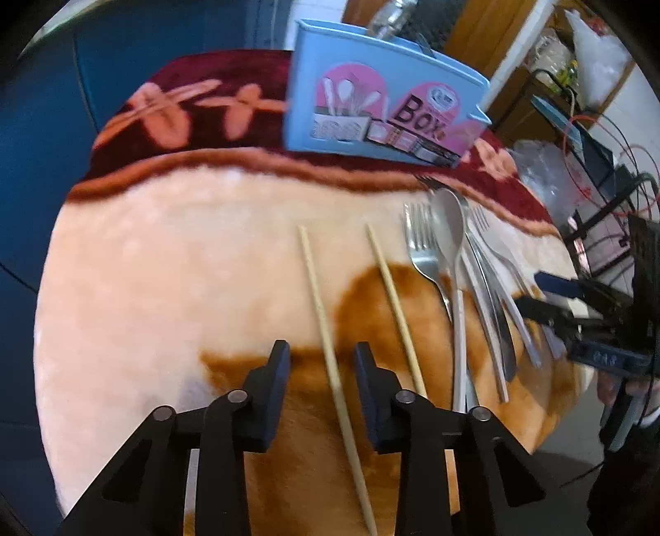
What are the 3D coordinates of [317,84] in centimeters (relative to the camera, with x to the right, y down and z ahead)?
(-0.5, -13.5, 13.5)

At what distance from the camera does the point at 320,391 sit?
0.121 meters

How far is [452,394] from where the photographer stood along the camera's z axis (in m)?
0.130

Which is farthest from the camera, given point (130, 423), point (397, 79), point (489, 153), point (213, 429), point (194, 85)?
point (489, 153)

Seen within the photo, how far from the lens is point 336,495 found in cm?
9.7

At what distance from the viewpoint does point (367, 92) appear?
0.142m

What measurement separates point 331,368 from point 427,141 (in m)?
0.203

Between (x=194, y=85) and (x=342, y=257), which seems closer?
(x=342, y=257)

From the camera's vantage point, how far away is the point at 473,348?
14.5 cm

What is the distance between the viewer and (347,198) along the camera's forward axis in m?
0.171

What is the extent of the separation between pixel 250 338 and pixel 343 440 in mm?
72

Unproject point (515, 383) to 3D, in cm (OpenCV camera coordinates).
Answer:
(14.5, 7.7, 14.2)

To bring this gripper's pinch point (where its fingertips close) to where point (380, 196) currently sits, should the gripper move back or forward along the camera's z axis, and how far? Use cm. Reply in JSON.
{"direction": "forward", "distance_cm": 4.9}

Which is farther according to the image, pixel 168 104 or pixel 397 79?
pixel 168 104

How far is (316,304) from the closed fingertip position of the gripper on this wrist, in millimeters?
24

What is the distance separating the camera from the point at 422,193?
0.193m

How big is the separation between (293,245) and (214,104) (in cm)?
19.1

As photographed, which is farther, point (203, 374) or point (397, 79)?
point (397, 79)

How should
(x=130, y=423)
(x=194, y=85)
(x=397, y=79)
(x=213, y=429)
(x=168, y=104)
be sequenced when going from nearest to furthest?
1. (x=213, y=429)
2. (x=130, y=423)
3. (x=397, y=79)
4. (x=168, y=104)
5. (x=194, y=85)

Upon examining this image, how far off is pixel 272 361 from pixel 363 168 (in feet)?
0.532

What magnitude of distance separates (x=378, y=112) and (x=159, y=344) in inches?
8.30

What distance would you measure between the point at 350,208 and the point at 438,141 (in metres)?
0.120

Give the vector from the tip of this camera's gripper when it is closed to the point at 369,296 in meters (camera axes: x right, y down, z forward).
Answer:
(0.026, -0.027, 0.015)

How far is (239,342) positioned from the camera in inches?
4.77

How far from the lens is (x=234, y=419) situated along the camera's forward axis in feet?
0.224

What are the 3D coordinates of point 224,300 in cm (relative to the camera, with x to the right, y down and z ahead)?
(-5.3, 1.0, 12.7)

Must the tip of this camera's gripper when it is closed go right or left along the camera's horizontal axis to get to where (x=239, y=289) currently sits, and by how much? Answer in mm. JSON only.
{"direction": "left", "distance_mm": 46}
